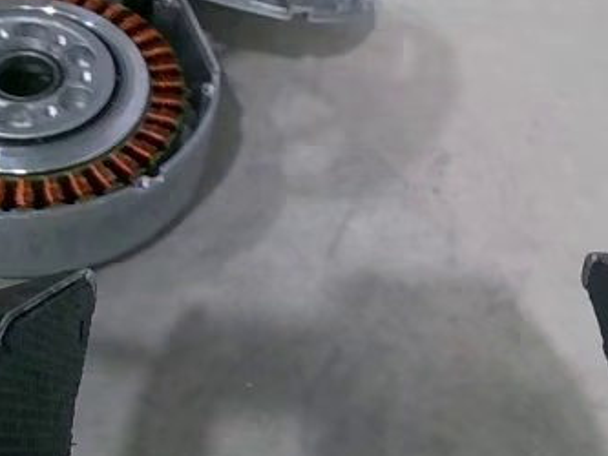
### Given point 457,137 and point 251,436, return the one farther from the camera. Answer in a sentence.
Point 457,137 is farther.

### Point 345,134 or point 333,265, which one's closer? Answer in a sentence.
I'd say point 333,265.

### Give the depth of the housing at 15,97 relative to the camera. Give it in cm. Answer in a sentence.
It's about 16.9 cm away.

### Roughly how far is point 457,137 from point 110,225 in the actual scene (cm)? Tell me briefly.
Just about 12.0 cm.

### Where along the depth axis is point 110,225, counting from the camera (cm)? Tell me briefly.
Estimated at 15.8 cm.

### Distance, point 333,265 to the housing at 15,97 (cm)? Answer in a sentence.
My estimate is 8.9 cm.

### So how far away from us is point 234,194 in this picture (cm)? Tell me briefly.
Around 19.6 cm.

